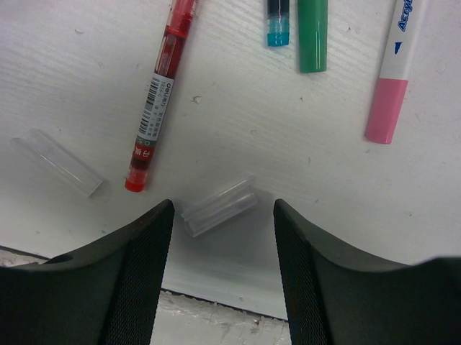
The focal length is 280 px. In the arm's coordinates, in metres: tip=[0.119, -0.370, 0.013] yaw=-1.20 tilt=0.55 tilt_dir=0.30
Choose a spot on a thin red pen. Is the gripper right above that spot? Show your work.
Thin red pen: at (154, 111)
Spot straight below the gripper: (219, 215)
Offset right in the image ≈ -0.029 m
Offset up in the image ≈ 0.057 m
Image right, in the arm's axes = (cos(yaw), sin(yaw)) = (cos(-1.20), sin(-1.20)) = (0.362, -0.932)
Image up, in the arm's axes = (-sin(yaw), cos(yaw)) = (0.932, 0.362)
Move = offset right × image right + offset up × image up = -0.029 × (0.362, -0.932) + 0.057 × (0.932, 0.362) = (0.043, 0.048) m
New position = tip + move = (0.119, -0.370) + (0.043, 0.048) = (0.162, -0.322) m
Length of the move = √(0.043² + 0.048²) = 0.064 m
Lined up (within 0.02 m)? 0.064 ≥ 0.02, so no
